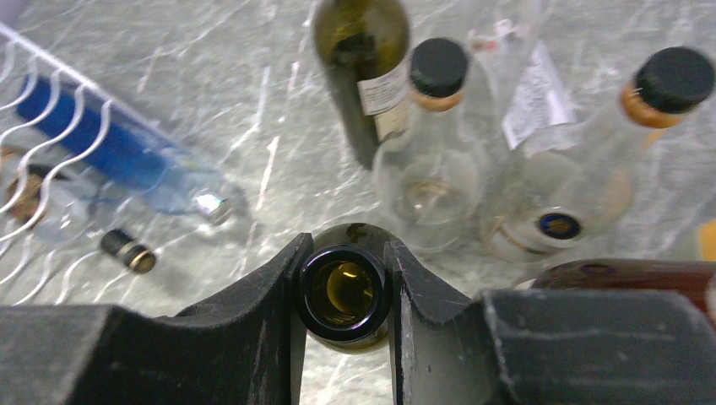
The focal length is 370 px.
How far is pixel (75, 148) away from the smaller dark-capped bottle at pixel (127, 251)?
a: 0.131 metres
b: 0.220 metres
a
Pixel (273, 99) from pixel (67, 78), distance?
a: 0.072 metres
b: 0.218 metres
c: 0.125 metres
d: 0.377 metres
b
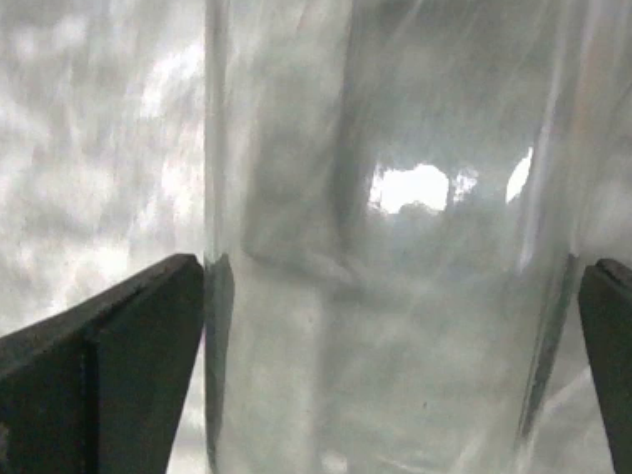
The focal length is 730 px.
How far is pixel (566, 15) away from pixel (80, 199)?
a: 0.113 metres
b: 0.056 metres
a
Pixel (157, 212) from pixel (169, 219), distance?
0.003 metres.
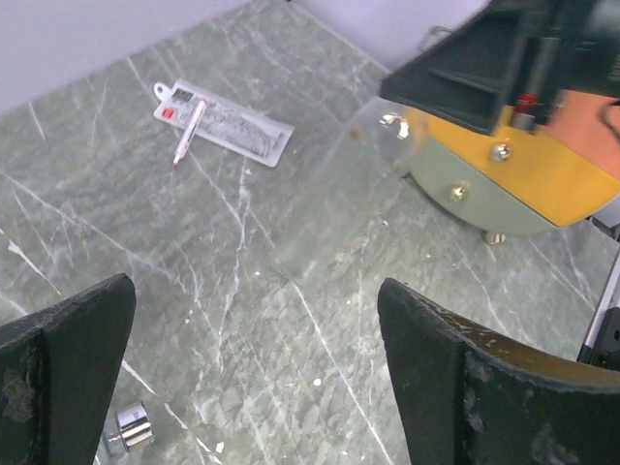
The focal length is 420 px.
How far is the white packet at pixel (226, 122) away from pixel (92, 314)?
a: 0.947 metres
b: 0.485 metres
b
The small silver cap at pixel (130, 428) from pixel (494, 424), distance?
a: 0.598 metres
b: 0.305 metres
b
